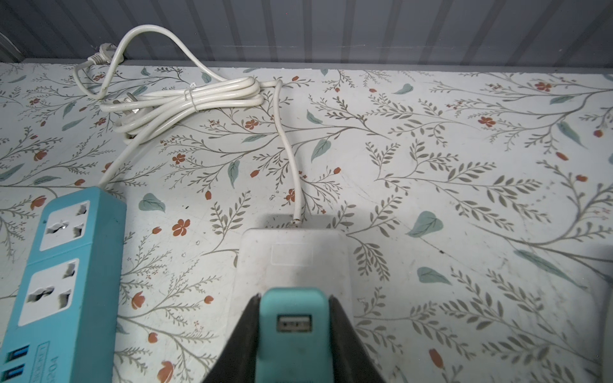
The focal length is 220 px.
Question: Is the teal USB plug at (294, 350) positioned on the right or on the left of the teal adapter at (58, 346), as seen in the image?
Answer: right

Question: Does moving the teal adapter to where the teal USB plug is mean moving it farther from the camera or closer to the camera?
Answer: closer

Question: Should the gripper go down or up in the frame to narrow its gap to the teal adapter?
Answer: down

